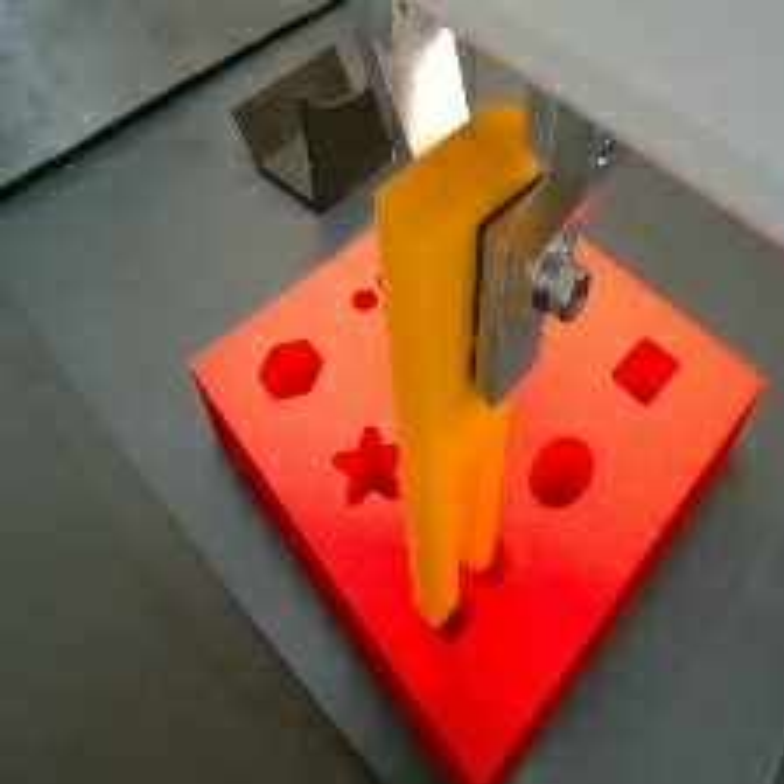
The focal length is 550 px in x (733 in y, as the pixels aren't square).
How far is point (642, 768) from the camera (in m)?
0.252
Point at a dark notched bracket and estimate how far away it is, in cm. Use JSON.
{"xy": [316, 134], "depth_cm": 41.8}
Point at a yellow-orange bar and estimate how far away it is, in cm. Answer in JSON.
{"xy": [428, 215], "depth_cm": 10.8}
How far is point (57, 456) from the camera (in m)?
0.288
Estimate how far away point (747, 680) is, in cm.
27.1
